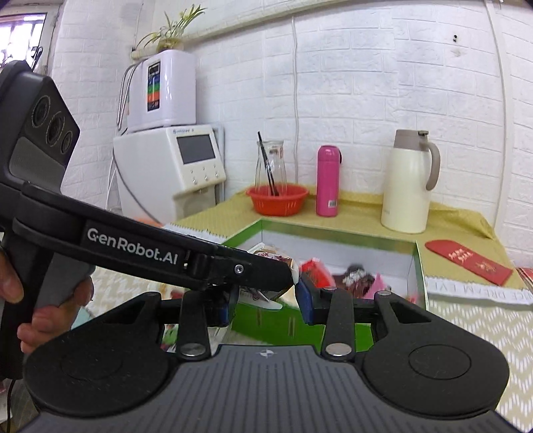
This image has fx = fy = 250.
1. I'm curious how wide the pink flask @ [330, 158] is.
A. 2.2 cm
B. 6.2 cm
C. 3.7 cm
B. 6.2 cm
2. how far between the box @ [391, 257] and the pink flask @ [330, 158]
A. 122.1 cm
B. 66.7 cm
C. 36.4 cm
C. 36.4 cm
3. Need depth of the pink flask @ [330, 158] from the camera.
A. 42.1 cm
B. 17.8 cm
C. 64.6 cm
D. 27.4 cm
C. 64.6 cm
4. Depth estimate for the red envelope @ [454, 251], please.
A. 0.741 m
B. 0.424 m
B. 0.424 m
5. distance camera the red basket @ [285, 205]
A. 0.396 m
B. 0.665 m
B. 0.665 m
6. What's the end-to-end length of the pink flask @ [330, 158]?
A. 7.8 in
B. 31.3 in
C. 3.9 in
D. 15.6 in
A. 7.8 in
